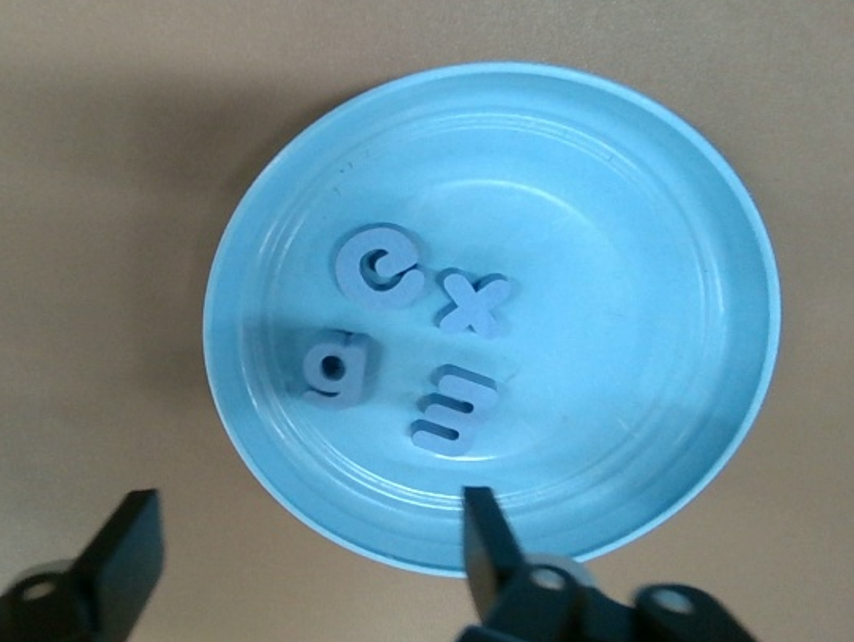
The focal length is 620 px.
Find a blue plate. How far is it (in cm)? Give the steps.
Position in the image: (497, 278)
Endpoints: (205, 351), (777, 281)
Apparent size = √((777 − 205)² + (351 − 281)²) = 576 px
Physical size ≈ 19.4 cm
Distance from the camera = focal length × physical size ÷ apparent size = 620 × 19.4 ÷ 576 = 20.9 cm
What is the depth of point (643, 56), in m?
0.20
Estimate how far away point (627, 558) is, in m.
0.27
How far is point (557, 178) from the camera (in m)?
0.21
